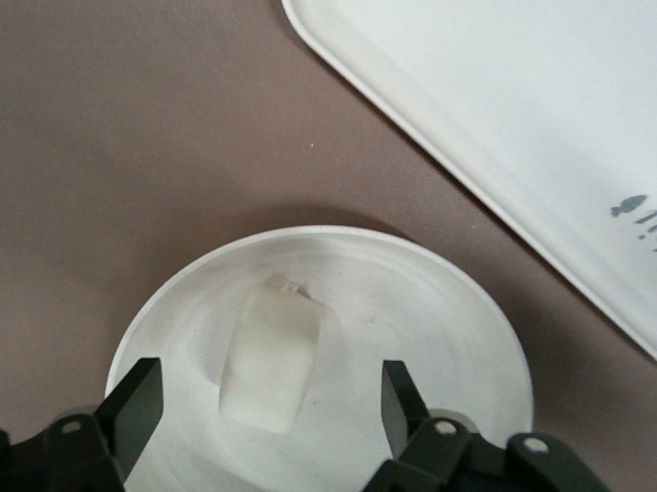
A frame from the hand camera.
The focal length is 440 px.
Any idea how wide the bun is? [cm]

Approximately 3.4 centimeters

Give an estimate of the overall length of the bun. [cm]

Approximately 6.1 centimeters

